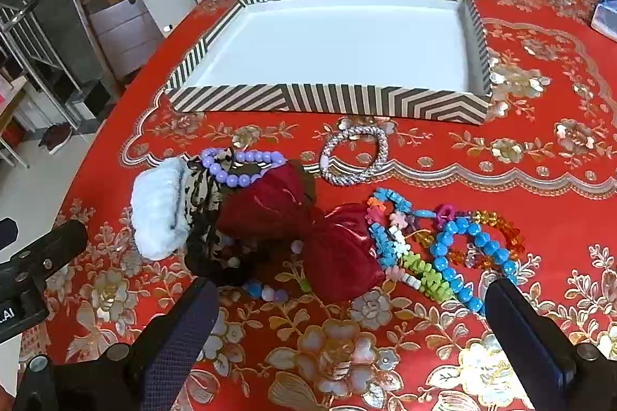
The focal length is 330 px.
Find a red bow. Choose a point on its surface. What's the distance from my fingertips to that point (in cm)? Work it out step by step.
Where the fingertips would meet: pixel (349, 280), depth ≈ 12.9 cm
Red bow: pixel (339, 264), depth ≈ 19.1 cm
Ahead = object depth - fingertip depth = 19.1 - 12.9 = 6.2 cm
Right of the fingertips ≈ -0.6 cm
Down from the fingertips ≈ 0.8 cm
Distance = √(ahead² + right² + down²) = √(6.2² + (-0.6)² + 0.8²) = 6.3 cm
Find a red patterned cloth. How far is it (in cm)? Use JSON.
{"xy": [384, 396], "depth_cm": 17.0}
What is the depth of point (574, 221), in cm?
21.2
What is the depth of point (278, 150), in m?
0.281
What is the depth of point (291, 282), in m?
0.217
